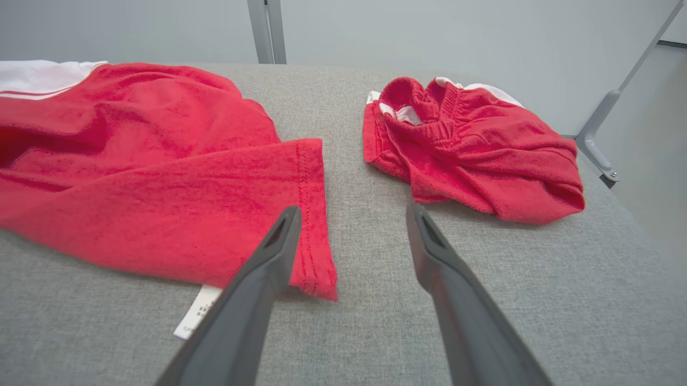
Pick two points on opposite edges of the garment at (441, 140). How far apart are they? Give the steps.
Actual size ≈ 17.9 cm
Opposite edges: (363, 124), (577, 169)
Size in the image = √((577 − 363)² + (169 − 124)²) = 219 px
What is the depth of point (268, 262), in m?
0.080
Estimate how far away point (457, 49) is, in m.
0.678
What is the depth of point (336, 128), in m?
0.262
